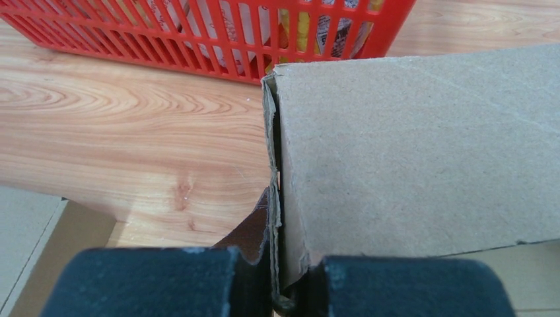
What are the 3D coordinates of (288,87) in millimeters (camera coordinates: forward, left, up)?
(100, -1, 26)

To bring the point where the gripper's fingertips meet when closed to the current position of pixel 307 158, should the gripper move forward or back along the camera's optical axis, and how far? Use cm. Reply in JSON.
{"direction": "back", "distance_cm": 6.5}

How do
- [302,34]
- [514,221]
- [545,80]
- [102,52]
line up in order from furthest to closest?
1. [102,52]
2. [302,34]
3. [545,80]
4. [514,221]

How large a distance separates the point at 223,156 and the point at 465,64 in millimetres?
213

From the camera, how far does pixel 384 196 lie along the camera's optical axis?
7.7 centimetres

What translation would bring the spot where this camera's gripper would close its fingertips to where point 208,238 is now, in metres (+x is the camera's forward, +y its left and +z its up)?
(0.092, 0.064, -0.048)

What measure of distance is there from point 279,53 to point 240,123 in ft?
0.27

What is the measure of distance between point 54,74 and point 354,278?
0.42m

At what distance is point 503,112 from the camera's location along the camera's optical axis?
0.303 feet

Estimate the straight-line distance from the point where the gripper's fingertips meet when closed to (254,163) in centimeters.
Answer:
12.5

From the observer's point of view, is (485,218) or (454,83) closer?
(485,218)

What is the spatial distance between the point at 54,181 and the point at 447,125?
326 mm

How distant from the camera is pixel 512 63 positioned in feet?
0.35

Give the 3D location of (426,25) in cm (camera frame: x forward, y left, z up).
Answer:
(34.2, -17.1, 16.4)

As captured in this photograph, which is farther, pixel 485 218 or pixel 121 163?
pixel 121 163

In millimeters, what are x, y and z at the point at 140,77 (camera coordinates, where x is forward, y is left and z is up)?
(318, 163, 94)

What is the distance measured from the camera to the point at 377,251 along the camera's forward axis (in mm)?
69

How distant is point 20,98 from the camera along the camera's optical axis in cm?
31.1

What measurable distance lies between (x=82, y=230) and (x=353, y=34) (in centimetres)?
24.8

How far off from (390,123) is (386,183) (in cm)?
2.2

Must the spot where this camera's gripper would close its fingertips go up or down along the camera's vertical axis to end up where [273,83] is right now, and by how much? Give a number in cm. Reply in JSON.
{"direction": "up", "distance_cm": 4.5}

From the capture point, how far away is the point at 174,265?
32 millimetres

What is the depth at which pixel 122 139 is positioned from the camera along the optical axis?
0.937 feet

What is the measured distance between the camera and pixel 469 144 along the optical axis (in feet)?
0.28

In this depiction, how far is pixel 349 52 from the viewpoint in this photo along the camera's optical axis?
8.74 inches

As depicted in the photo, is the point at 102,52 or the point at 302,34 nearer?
the point at 302,34

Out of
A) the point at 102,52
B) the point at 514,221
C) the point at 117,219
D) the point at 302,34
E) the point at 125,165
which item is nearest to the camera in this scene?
the point at 514,221
